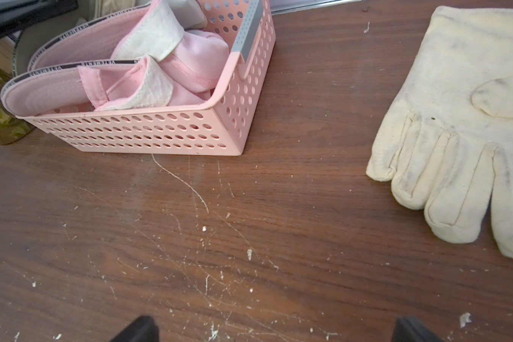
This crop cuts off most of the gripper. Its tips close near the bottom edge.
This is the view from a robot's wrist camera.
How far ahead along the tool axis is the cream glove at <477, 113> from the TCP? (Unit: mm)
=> 172
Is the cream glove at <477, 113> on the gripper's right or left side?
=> right
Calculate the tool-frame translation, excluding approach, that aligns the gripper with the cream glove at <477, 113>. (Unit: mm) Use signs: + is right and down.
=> (191, -39)
